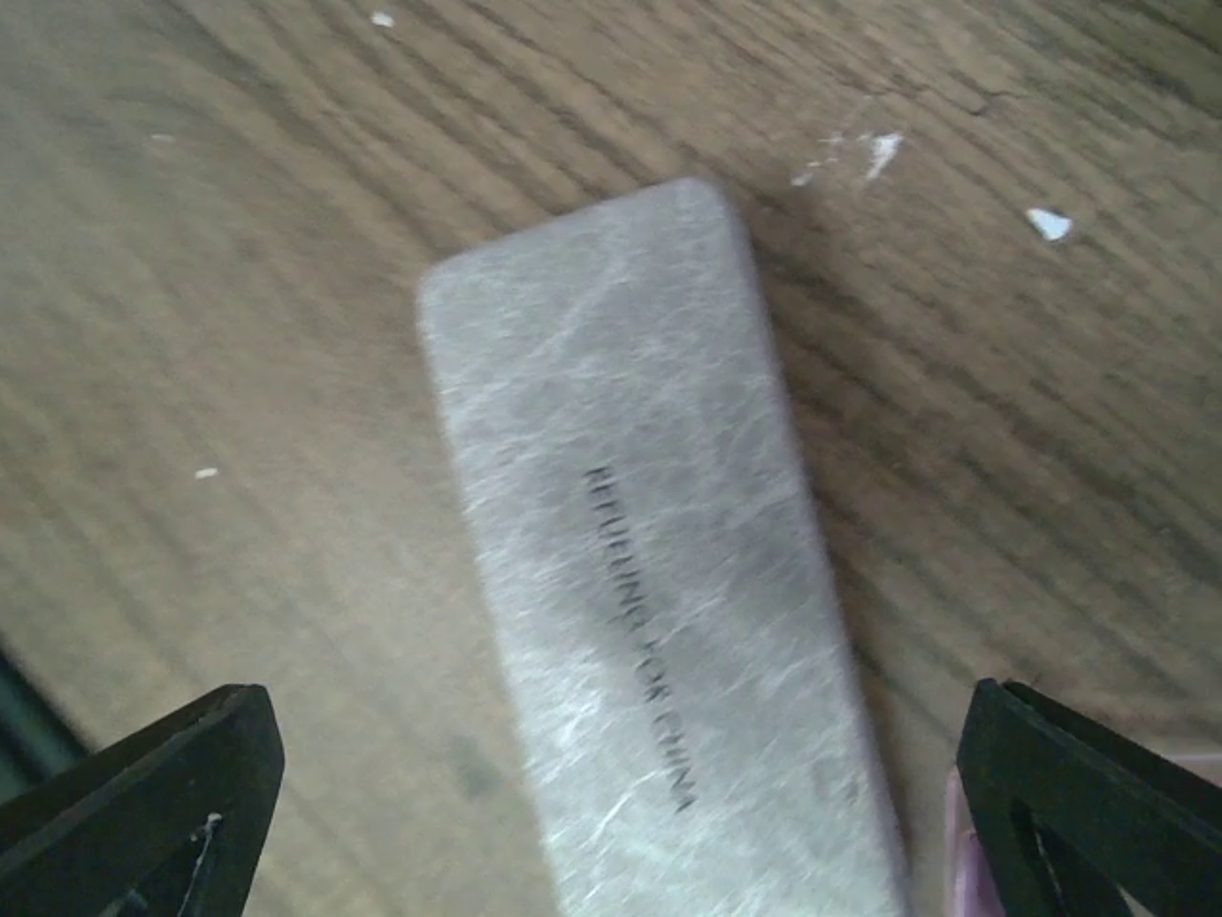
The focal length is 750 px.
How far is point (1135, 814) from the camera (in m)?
0.065
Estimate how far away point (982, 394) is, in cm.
15.6
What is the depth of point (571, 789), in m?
0.145
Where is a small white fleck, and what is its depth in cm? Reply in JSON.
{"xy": [1054, 228], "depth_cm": 15.1}
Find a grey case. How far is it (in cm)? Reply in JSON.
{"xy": [701, 765], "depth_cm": 13.8}
